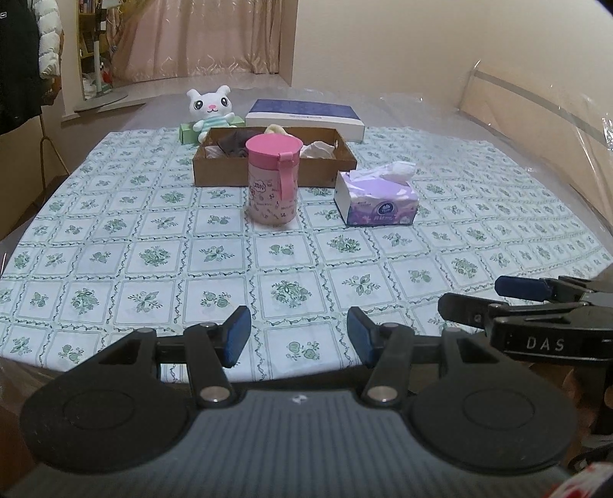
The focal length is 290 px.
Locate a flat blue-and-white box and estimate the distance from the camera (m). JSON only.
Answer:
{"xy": [305, 115], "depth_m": 0.831}

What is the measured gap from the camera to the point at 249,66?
6.455 ft

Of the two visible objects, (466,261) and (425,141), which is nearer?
(466,261)

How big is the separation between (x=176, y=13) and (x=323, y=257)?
7.645 feet

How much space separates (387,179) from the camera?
19.68 inches

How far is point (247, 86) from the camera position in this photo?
1.524 m

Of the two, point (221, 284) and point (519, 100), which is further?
point (519, 100)

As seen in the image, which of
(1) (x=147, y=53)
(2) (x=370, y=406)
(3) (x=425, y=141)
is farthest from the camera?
(1) (x=147, y=53)

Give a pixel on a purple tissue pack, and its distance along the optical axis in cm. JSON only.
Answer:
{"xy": [377, 201], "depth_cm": 47.5}

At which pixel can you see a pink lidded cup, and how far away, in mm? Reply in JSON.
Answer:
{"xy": [273, 180], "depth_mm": 441}

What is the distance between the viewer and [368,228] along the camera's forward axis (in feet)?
1.641

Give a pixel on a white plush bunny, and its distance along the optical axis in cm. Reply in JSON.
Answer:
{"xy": [210, 109], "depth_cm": 69.6}

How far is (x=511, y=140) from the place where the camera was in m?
1.264

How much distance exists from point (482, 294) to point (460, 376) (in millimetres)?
429

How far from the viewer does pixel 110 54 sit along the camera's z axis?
1.558 meters

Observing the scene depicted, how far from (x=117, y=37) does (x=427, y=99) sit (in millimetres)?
2425

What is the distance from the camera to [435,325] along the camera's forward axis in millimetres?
348

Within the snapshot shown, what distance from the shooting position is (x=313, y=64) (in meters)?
1.416

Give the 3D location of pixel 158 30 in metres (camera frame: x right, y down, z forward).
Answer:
(-1.115, -1.674, 1.579)

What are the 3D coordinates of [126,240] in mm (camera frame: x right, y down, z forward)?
(-295, -4, 424)

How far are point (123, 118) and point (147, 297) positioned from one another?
5.037 feet

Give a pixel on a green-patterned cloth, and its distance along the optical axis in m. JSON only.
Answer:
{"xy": [153, 256], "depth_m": 0.405}

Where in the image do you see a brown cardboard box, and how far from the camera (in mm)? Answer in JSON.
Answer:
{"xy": [215, 166], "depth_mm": 543}
